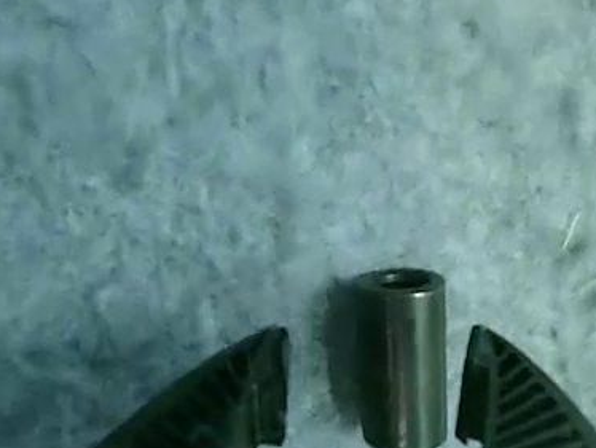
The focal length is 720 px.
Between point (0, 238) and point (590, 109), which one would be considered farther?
point (590, 109)

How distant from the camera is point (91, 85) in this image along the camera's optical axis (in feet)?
0.45

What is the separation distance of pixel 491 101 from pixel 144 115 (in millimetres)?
73

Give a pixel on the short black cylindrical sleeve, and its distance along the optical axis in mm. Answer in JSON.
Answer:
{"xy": [405, 362], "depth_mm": 142}

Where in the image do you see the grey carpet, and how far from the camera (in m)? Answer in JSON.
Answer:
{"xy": [58, 74], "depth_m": 0.136}

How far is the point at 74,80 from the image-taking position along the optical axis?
13.6cm

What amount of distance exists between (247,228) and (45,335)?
0.04 metres

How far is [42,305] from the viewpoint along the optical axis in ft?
0.47

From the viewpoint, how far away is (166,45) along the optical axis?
0.14 meters

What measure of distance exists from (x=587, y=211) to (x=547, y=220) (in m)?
0.01

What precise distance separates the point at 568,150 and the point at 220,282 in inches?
3.26

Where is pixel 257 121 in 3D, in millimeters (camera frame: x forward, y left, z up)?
(144, 8, 20)

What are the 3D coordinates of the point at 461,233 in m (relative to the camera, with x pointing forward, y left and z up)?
(0.157, -0.036, -0.002)

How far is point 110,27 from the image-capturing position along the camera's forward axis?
136mm

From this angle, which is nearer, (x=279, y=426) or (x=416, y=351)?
(x=279, y=426)

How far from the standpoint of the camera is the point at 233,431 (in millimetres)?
102

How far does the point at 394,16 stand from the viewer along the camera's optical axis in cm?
14.6

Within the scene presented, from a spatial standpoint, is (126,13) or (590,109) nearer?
(126,13)

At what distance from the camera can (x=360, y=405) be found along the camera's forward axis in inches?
6.02
